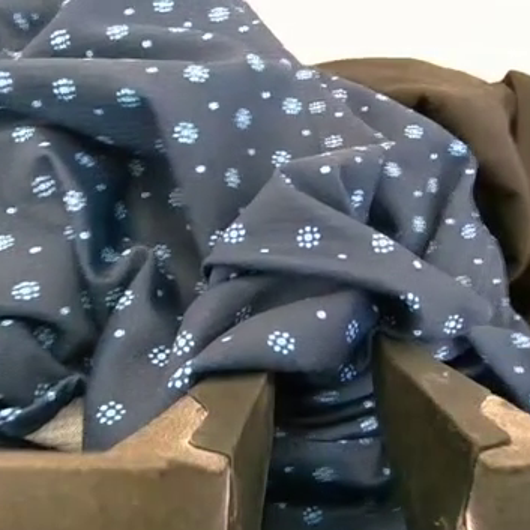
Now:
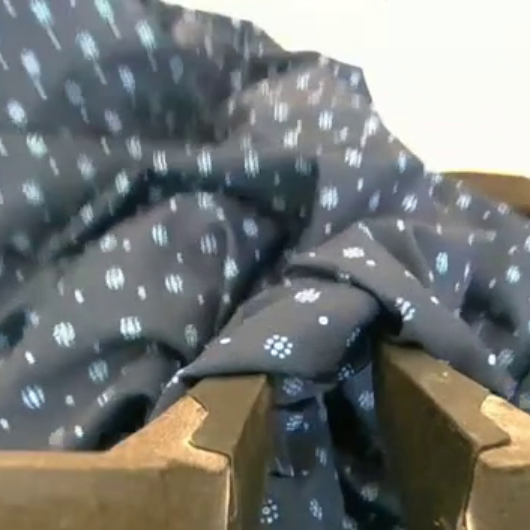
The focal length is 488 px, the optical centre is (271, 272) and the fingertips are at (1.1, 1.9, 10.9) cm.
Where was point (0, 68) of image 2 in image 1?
out of view
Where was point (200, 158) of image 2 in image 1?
out of view
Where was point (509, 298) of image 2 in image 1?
[391, 197]
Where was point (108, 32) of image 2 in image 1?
out of view
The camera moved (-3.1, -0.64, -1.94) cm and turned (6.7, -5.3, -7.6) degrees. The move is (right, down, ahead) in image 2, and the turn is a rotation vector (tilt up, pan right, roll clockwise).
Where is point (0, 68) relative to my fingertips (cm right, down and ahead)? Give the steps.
In image 1: out of view, so can't triangulate
Depth: about 16.0 cm
Right of the camera: about -9.0 cm
Down from the camera: about -6.8 cm
From the fingertips = (right, down, depth) - fingertips = (-9.0, -6.8, 16.0) - (1.1, 1.9, 10.9) = (-10.1, -8.7, 5.1) cm
Between the fingers? no
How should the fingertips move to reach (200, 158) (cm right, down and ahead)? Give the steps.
In image 1: out of view, so can't triangulate
Depth: about 14.2 cm
Right of the camera = (x - centre x) * depth / focal length = (200 - 271) * 14.2 / 488 = -2.1 cm
Down from the camera = (y - centre y) * depth / focal length = (158 - 272) * 14.2 / 488 = -3.3 cm
From the fingertips = (right, down, depth) - fingertips = (-2.1, -3.3, 14.2) - (1.1, 1.9, 10.9) = (-3.2, -5.2, 3.3) cm
Between the fingers? no
